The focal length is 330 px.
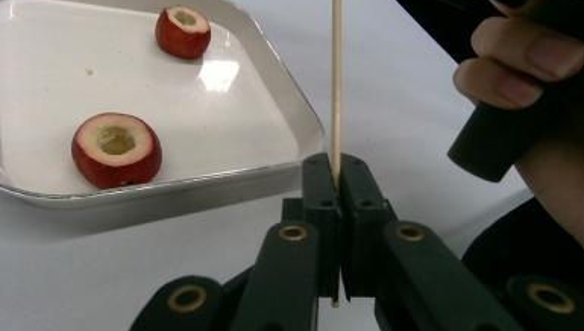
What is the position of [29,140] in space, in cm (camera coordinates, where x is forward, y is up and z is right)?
(13.1, 1.0, -10.4)

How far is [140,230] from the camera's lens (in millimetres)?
130

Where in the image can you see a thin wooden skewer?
(337, 72)

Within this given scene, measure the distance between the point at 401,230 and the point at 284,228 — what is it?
25 mm

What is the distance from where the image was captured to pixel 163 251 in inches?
5.07

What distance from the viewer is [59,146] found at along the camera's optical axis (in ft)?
0.441

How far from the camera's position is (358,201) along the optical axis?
76 mm

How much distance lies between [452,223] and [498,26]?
13.7 cm

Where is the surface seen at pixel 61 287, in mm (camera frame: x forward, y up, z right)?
(108, -40, -75)

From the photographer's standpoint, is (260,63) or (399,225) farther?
(260,63)

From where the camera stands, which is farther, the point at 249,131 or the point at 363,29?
the point at 363,29

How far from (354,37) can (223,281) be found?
296 millimetres

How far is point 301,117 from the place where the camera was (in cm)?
19.9

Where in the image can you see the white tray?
[279, 78]

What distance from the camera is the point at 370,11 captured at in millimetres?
420

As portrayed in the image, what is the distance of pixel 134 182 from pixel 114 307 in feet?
0.144

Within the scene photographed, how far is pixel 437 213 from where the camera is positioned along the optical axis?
217mm

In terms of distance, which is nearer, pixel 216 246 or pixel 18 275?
pixel 18 275

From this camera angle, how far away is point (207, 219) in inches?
5.69
